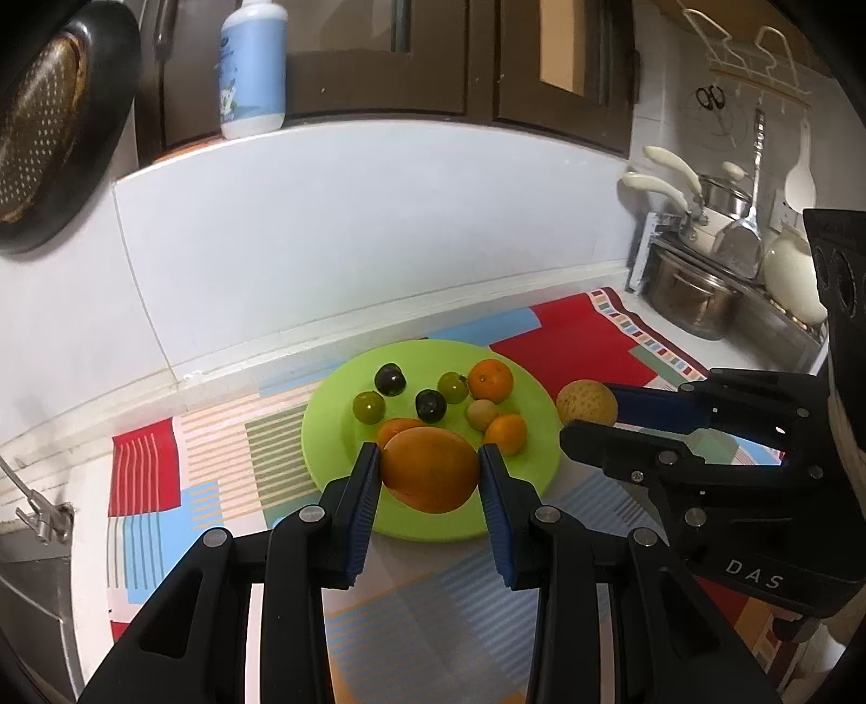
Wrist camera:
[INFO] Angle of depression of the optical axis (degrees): 37
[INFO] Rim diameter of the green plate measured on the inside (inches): 8
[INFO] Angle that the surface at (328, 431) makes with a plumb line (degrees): 76
